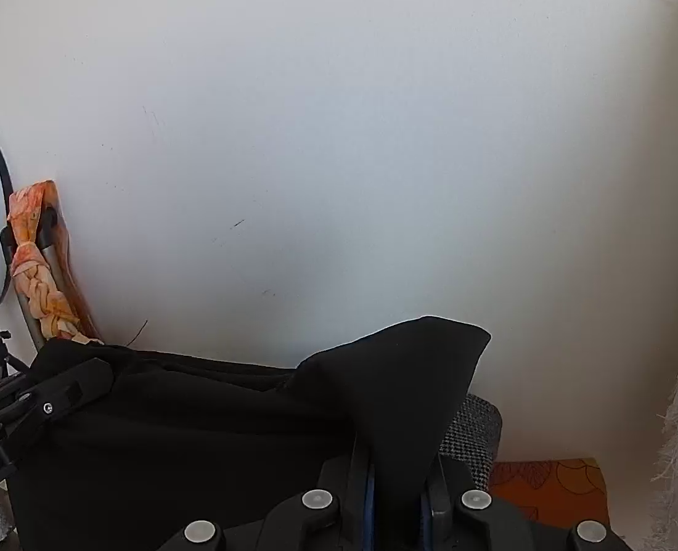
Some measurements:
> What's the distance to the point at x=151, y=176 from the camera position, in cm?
Depth: 24.8 centimetres.
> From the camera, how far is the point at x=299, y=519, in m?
Depth: 0.060 metres.
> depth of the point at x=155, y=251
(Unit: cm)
About 27.9 centimetres.
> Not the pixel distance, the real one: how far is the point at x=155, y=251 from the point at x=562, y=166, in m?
About 0.287 metres, straight-line.
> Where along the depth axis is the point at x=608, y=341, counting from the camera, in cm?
About 20.8 centimetres from the camera.
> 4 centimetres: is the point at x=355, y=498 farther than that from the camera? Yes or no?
Yes.
